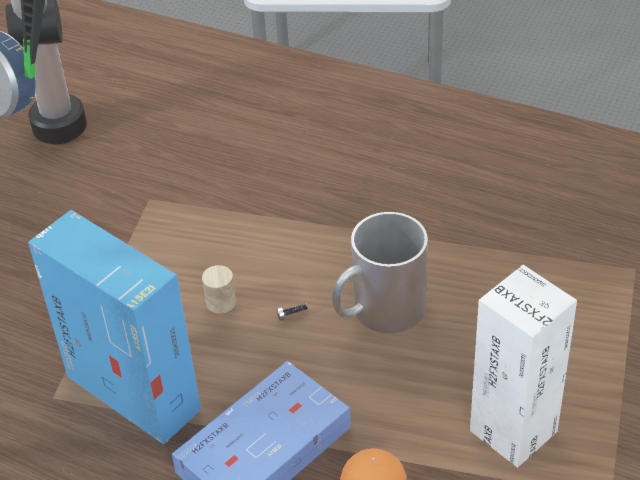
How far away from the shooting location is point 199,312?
150.8 cm

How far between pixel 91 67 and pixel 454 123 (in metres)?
0.529

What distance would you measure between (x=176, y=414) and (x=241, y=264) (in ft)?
0.826

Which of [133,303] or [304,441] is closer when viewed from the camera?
[133,303]

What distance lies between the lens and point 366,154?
5.543 ft

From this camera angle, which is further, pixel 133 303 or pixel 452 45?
pixel 452 45

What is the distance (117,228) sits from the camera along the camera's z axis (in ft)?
5.290

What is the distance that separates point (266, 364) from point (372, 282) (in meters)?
0.153

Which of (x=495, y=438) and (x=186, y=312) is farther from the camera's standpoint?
(x=186, y=312)

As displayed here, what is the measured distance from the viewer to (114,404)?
1.403 meters

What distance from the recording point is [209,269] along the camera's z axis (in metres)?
1.494

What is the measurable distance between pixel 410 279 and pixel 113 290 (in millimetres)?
347

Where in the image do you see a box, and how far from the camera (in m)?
(520, 363), 1.227 m

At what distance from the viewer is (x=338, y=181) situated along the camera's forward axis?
5.432ft

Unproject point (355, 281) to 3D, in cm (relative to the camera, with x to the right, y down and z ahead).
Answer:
(4.0, 4.7, 144.9)

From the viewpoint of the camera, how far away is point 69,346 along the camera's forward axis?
138.9 centimetres

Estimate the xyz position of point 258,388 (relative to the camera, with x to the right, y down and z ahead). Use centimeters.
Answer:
(-6.6, 15.9, 137.9)

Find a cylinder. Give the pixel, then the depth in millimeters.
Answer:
[219, 289], 1476 millimeters

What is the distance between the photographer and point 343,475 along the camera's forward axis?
1288 millimetres
